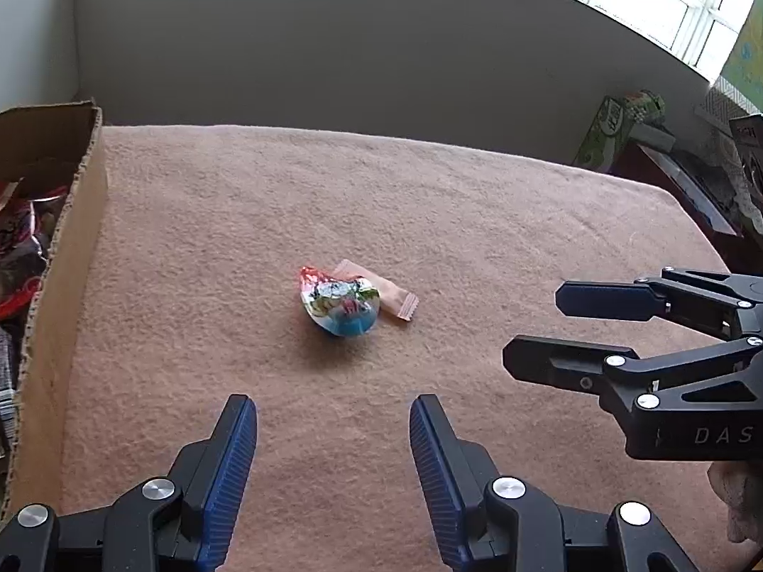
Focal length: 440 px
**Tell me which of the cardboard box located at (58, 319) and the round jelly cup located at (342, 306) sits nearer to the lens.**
the cardboard box

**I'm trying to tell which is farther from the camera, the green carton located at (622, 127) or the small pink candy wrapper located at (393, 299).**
the green carton

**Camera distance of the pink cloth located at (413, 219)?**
29.1 centimetres

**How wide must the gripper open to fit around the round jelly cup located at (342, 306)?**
3.9 centimetres

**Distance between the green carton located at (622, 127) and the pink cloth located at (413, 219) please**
82.7 centimetres

